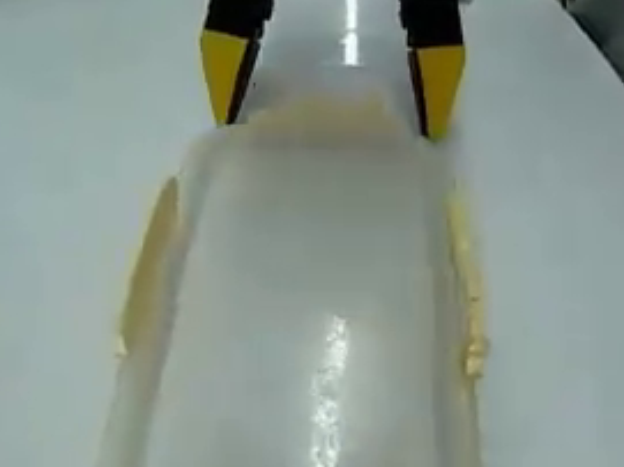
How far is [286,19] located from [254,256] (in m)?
0.210

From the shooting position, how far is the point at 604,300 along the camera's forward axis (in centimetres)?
15.9

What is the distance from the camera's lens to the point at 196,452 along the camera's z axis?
127 mm

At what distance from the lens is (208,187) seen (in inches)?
7.77

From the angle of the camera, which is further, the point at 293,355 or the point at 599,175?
the point at 599,175

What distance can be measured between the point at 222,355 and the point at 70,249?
0.086 metres

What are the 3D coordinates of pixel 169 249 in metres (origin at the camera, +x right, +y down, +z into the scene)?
(-0.051, 0.005, 0.170)

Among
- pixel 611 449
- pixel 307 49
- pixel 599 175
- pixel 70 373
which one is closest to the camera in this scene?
pixel 611 449

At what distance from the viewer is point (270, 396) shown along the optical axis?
138 mm

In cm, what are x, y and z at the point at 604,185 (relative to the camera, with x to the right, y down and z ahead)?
(13.6, -3.0, 20.1)

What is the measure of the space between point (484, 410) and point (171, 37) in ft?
0.965

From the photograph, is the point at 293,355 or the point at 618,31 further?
the point at 618,31

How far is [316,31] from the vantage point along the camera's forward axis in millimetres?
298

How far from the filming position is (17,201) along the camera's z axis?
0.206 meters

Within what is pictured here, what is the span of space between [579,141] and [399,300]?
5.71 inches

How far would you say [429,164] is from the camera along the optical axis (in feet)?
0.673

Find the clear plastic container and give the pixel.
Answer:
(305, 341)

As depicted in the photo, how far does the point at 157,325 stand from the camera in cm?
15.2
